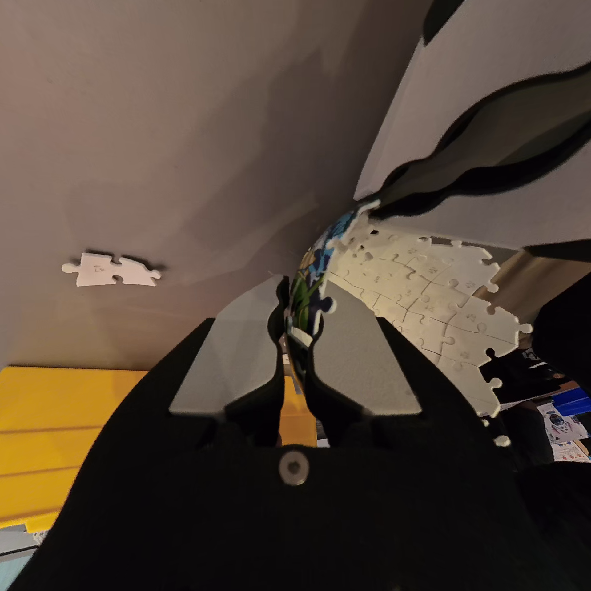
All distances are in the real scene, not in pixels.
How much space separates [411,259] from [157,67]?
15.8 centimetres

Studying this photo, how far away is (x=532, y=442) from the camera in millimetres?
1142

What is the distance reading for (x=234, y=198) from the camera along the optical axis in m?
0.12

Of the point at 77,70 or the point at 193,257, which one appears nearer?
the point at 77,70

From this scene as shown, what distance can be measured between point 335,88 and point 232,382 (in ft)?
0.37

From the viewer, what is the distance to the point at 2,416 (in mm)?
175

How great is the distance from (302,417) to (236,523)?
0.27 metres

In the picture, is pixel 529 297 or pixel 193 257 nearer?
pixel 193 257

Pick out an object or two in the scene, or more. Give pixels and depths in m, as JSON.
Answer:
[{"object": "matte grey tabletop", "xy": [191, 127], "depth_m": 0.097}, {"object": "flat yellow board", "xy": [57, 432], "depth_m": 0.183}]

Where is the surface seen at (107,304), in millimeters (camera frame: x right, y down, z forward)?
(-124, 6, 164)

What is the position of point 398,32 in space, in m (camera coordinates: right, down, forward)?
(0.036, -0.091, 0.086)

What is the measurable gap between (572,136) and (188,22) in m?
0.12

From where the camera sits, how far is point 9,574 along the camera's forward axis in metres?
2.96

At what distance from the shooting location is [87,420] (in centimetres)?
19.6

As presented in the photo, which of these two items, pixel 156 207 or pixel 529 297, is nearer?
pixel 156 207

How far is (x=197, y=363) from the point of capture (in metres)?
0.08

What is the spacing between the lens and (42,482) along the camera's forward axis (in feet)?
0.53

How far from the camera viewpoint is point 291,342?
10.1cm
